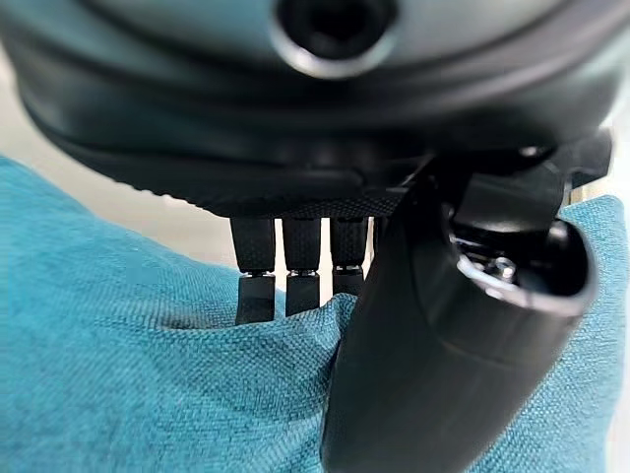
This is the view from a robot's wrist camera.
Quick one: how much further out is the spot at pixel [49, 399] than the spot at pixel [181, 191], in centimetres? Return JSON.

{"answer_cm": 2.6}

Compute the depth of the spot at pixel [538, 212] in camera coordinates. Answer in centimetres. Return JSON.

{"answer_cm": 6.4}

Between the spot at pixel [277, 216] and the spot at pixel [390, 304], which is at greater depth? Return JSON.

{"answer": "spot at pixel [277, 216]"}

